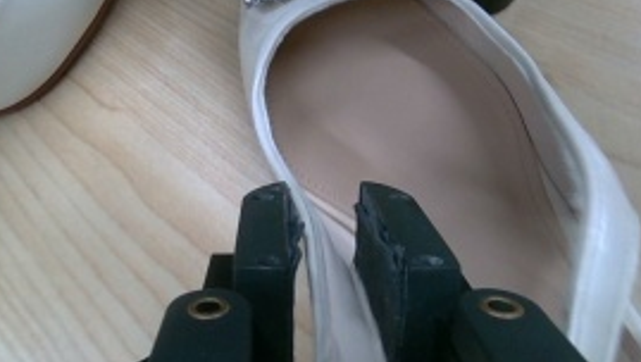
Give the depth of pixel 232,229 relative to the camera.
approximately 16.8 centimetres
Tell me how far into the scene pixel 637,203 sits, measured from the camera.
approximately 15.5 centimetres
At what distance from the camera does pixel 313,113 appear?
approximately 16.8 centimetres
